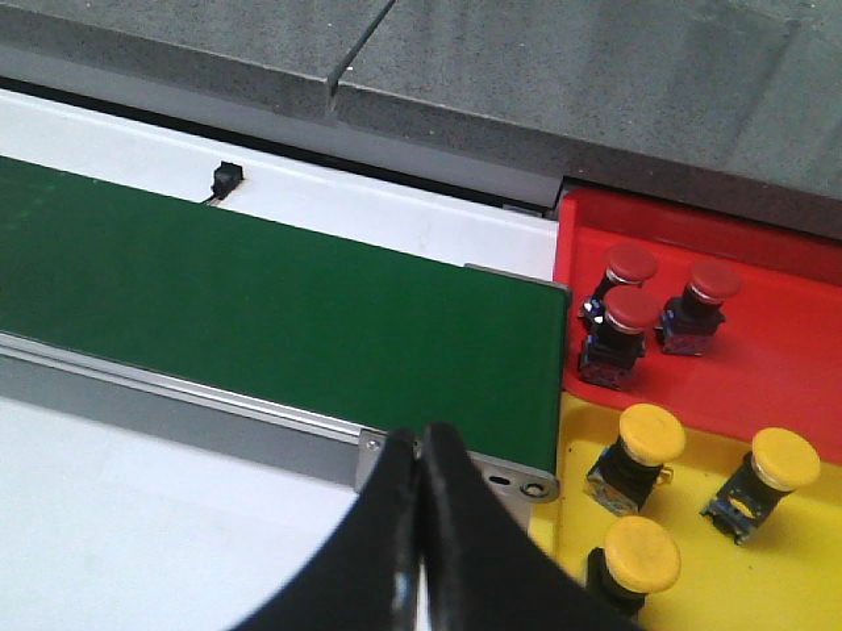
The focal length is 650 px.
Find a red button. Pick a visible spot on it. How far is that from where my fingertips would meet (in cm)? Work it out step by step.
Where the fingertips would meet: pixel (433, 477), depth ≈ 11.7 cm
Red button: pixel (633, 263), depth ≈ 47.2 cm
Forward = object depth - fingertip depth = 47.2 - 11.7 = 35.5 cm
Right of the fingertips ≈ 15.4 cm
Down from the fingertips ≈ -5.9 cm
Straight-line distance = √(forward² + right² + down²) = √(35.5² + 15.4² + (-5.9)²) = 39.1 cm
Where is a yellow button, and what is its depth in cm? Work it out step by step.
Position in the image: (641, 552)
Opposite edges: (642, 517), (642, 593)
Apparent size = 593 - 517 = 76 px
Physical size ≈ 3.6 cm
Depth = focal length × physical size / apparent size = 650 × 3.6 / 76 = 30.8 cm
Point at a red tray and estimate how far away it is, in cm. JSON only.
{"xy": [770, 371], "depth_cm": 51.6}
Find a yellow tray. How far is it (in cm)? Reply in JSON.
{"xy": [779, 581], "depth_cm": 39.4}
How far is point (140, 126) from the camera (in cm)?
65.2
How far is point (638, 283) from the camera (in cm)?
46.6
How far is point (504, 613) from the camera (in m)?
0.06
